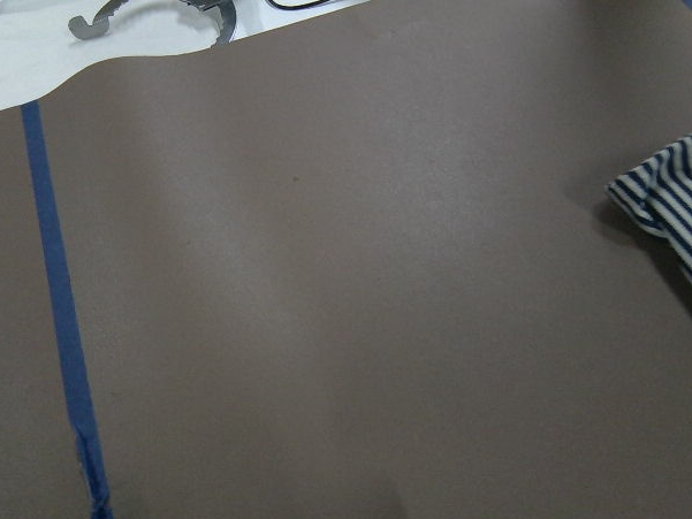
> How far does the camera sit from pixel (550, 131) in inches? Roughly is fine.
11
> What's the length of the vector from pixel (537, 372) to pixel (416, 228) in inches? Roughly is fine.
3
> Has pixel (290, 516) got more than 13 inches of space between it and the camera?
no
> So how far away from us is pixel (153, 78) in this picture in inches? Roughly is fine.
12
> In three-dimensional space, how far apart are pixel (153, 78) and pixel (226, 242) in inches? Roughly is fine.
5
